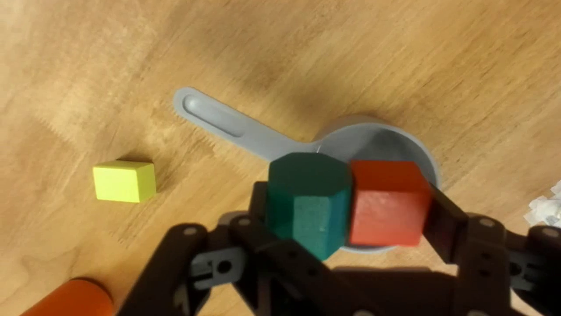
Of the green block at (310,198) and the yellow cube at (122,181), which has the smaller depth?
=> The green block is closer.
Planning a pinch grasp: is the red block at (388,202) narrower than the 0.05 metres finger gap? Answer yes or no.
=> Yes.
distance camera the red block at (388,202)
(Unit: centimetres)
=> Close to 14.1 centimetres.
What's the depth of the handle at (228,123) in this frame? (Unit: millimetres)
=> The camera is 191 millimetres from the handle at (228,123).
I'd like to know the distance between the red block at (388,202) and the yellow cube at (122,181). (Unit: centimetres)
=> My estimate is 19.4 centimetres.
